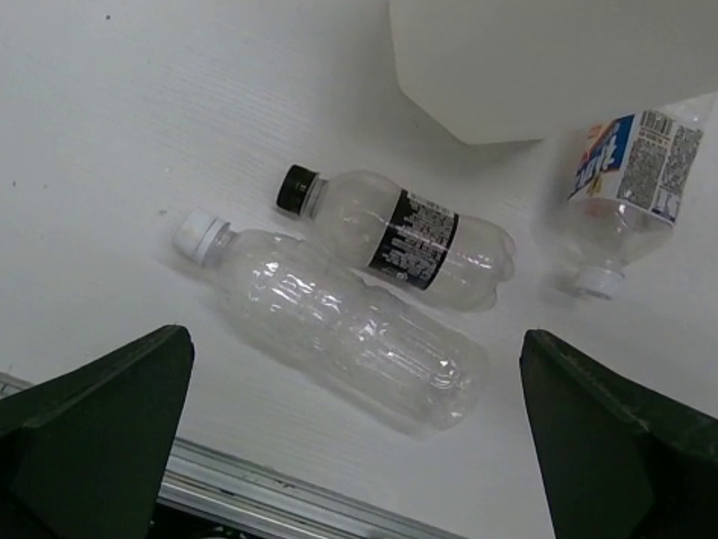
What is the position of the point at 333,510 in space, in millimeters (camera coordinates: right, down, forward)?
(-18, 167, 411)

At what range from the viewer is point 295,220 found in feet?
1.356

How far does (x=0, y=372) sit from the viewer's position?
382 millimetres

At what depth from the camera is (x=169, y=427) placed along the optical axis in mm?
139

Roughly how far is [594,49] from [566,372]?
160 mm

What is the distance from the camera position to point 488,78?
307 millimetres

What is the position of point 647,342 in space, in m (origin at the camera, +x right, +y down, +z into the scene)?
(0.222, 0.056, 0.450)

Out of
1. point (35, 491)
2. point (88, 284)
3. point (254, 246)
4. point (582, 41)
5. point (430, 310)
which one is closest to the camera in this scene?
point (35, 491)

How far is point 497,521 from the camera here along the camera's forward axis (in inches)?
16.83

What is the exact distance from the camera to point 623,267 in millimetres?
449

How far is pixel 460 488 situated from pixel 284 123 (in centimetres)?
28.6

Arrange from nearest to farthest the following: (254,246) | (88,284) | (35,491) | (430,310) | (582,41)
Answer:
(35,491) → (582,41) → (254,246) → (88,284) → (430,310)

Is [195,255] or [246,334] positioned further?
[246,334]

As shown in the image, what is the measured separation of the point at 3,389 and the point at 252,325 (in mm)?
166

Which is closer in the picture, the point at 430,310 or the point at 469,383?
the point at 469,383

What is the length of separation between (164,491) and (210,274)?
146mm

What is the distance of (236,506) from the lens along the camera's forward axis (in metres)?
0.401

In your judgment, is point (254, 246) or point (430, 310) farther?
point (430, 310)

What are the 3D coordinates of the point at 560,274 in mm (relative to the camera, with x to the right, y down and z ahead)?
(151, 3, 441)

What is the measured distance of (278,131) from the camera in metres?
0.413

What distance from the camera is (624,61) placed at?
0.224m

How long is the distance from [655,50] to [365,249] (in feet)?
0.676

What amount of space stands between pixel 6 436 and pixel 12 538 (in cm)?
1.4
